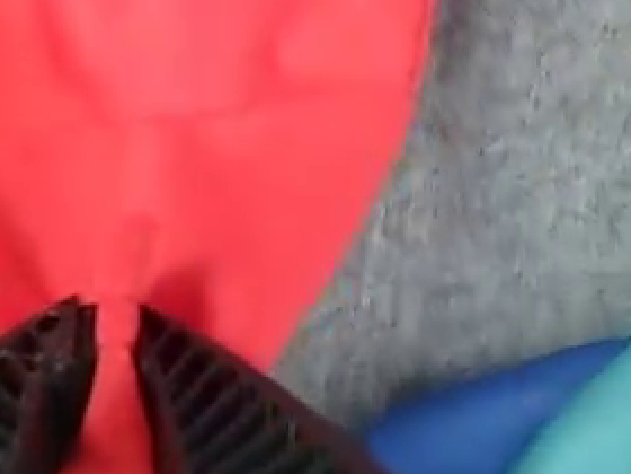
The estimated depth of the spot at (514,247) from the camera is 0.235 m.
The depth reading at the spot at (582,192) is 0.234 m.
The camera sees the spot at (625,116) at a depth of 0.231 m.
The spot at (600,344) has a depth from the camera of 0.233 m.
